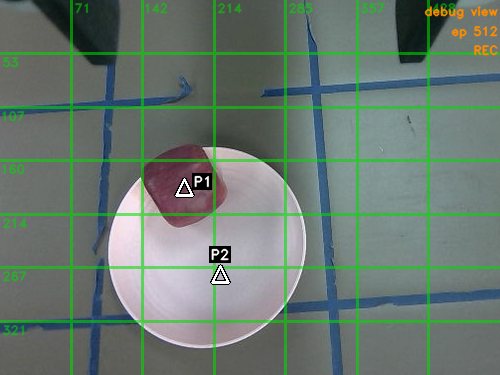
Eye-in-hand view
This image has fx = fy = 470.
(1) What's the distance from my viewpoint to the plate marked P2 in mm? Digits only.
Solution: 474
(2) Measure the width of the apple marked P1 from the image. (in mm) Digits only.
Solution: 63
